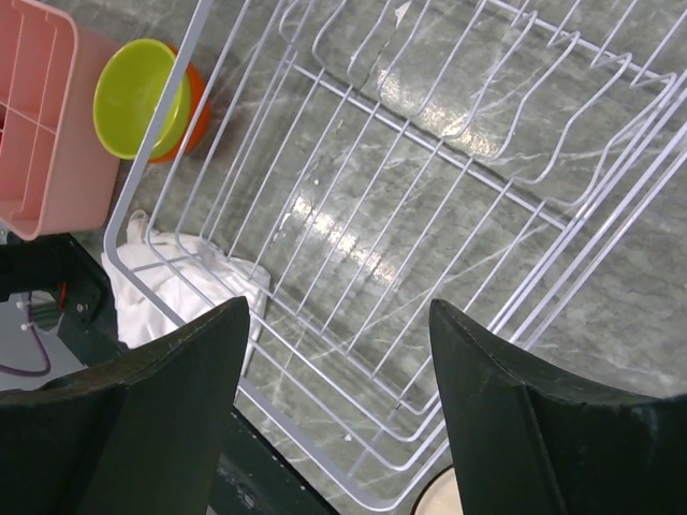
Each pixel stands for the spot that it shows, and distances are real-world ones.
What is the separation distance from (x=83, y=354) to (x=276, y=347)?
1.006ft

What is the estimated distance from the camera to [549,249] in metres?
0.320

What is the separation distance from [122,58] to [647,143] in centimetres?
45.2

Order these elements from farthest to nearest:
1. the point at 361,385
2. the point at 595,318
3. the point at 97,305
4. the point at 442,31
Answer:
the point at 97,305 > the point at 361,385 > the point at 442,31 > the point at 595,318

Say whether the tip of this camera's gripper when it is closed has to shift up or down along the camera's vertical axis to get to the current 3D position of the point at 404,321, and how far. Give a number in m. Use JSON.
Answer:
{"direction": "down", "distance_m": 0.040}

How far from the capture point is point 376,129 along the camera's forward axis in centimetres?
36.8

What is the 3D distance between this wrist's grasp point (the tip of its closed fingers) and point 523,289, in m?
0.228

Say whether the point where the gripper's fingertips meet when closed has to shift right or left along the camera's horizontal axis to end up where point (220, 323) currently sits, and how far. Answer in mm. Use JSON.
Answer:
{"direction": "left", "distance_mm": 31}

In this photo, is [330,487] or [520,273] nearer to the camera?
[520,273]

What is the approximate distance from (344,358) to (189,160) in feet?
0.882

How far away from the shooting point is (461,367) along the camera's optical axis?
0.338ft

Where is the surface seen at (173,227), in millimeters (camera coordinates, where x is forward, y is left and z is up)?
(476, 201, 31)

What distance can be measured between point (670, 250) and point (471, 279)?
136 mm

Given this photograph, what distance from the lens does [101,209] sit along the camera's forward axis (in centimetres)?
50.2

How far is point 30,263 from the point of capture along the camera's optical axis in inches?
19.90

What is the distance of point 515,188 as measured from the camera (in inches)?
12.84

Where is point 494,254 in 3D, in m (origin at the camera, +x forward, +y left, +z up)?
(0.336, -0.114, 0.000)

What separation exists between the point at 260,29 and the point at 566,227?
0.334 m

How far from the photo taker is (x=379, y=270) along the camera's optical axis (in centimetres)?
37.8

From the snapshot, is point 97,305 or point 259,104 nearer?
point 259,104

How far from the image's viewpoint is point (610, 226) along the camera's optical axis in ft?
0.989

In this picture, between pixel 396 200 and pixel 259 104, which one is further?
pixel 259 104

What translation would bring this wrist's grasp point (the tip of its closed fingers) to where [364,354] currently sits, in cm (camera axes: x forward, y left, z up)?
(24.1, -1.7, -7.3)

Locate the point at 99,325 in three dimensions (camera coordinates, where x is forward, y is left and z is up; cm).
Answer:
(53.6, 32.3, -9.0)

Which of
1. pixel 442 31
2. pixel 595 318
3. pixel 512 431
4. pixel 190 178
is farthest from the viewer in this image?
pixel 190 178

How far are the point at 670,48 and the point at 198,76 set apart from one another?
0.377 meters

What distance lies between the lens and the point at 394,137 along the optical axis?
1.190 feet
